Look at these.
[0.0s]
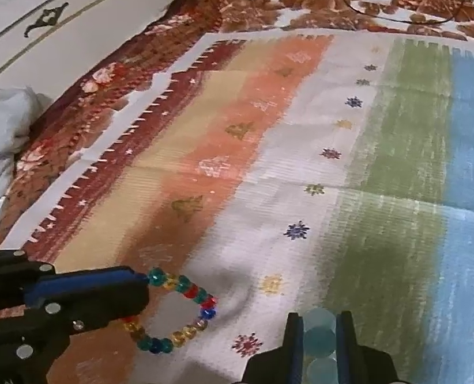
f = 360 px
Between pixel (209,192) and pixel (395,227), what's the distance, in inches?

About 8.1 inches

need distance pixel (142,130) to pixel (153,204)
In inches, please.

About 7.3 inches

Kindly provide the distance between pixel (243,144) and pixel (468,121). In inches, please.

About 11.5 inches

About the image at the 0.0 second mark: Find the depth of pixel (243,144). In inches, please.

About 17.6 inches

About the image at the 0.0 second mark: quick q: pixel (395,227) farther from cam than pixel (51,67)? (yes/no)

No

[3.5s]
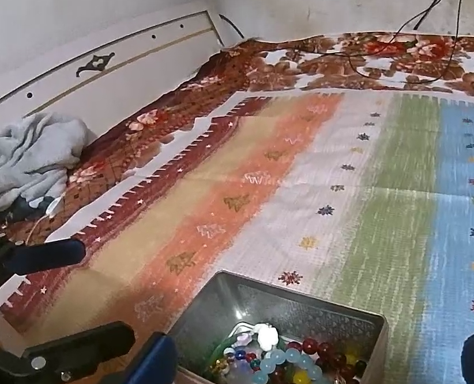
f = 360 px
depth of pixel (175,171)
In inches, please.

About 25.1 inches

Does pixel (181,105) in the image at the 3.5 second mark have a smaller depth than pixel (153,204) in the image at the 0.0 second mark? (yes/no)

No

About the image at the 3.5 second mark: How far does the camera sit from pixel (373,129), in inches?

About 24.0 inches

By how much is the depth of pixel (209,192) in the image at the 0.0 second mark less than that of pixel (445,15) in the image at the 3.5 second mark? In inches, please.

19.8 inches

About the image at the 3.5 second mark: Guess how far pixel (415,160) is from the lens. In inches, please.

About 19.3 inches

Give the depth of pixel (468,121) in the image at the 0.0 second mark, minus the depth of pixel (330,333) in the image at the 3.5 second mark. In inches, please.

5.3 inches

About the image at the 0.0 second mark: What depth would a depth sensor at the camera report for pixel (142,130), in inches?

About 21.6 inches

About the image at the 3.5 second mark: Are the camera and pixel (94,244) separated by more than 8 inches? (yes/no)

Yes

